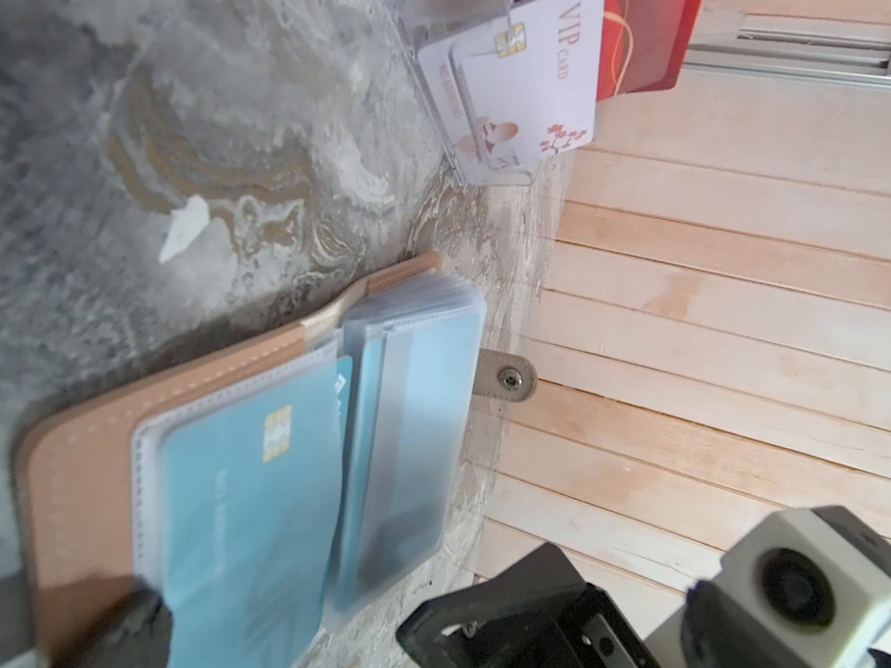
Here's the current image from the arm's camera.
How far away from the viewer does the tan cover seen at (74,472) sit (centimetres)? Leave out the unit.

7.8

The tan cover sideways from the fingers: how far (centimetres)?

5.0 to the left

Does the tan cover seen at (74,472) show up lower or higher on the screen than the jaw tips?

higher

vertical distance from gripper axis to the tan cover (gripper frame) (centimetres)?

3.3 up

